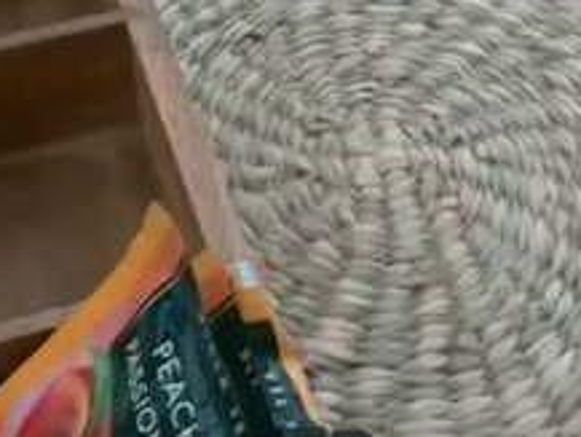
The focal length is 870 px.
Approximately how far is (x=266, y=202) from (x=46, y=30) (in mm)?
74

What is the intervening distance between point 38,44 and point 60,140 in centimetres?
3.3

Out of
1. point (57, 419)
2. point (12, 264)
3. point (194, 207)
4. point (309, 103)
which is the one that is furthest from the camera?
point (309, 103)

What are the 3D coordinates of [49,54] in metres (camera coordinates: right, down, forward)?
(-0.059, -0.039, 0.214)

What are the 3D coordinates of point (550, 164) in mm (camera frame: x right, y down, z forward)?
(75, -15, 260)

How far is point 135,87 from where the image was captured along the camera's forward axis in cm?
22.7

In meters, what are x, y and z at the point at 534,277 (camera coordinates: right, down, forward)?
(0.065, 0.016, 0.235)

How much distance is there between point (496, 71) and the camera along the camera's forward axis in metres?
0.28

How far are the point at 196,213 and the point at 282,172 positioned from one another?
80 mm

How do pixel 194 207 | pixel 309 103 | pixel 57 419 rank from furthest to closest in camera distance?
1. pixel 309 103
2. pixel 194 207
3. pixel 57 419

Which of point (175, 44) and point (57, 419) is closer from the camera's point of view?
point (57, 419)

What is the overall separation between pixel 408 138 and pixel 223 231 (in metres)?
0.11

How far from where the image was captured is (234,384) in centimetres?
13.4

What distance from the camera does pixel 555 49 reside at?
28.7cm

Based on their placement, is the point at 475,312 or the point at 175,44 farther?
the point at 175,44

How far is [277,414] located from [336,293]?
10.0cm

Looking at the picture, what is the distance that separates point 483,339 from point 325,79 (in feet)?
0.32

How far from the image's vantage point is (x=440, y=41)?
287 mm

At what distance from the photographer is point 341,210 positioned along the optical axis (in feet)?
0.80

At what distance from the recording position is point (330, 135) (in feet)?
0.85

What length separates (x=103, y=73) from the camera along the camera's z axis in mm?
223

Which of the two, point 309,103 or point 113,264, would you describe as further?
point 309,103

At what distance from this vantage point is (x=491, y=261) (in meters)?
0.24
